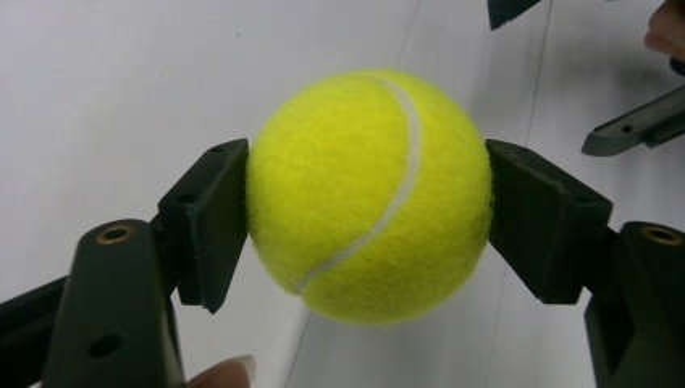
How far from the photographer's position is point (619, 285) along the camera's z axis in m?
0.07

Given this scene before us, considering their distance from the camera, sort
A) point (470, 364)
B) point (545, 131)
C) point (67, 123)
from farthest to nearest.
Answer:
1. point (545, 131)
2. point (67, 123)
3. point (470, 364)

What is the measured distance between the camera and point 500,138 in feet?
0.72

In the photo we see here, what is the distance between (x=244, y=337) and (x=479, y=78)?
21.4cm

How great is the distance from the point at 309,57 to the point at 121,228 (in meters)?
0.19

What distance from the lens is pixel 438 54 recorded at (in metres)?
0.24

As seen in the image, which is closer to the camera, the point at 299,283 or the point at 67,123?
the point at 299,283

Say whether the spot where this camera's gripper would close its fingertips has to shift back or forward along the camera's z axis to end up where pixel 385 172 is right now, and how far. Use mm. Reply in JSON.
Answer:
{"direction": "back", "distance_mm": 26}

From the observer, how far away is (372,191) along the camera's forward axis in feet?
0.27

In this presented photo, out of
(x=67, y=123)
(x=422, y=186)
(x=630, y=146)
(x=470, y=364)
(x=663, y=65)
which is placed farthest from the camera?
(x=663, y=65)

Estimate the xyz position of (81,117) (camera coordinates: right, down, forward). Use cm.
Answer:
(-15.4, -4.5, 20.5)

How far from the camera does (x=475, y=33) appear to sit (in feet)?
0.82

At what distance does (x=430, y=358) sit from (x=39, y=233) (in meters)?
0.21

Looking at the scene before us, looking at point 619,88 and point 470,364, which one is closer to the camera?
point 470,364

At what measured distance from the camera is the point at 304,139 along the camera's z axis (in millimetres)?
87

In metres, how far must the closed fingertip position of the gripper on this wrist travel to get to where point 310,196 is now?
0.03

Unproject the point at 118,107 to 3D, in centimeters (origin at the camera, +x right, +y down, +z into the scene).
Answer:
(-13.4, -5.2, 20.9)

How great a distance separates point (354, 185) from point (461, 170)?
0.088 ft

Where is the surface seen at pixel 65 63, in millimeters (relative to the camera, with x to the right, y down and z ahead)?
(-173, -81, 217)

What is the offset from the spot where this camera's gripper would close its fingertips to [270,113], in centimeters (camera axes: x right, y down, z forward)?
(-4.9, -4.5, 10.7)

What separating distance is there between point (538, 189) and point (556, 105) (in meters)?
0.19

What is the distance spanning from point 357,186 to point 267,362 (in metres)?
0.12

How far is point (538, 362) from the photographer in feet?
0.58

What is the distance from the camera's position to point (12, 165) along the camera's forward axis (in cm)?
19.1

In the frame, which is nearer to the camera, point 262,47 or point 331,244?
point 331,244

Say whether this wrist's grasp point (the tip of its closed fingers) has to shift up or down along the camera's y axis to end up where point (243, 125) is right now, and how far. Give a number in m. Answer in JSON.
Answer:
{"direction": "up", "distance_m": 0.037}

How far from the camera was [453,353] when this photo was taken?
17.5 centimetres
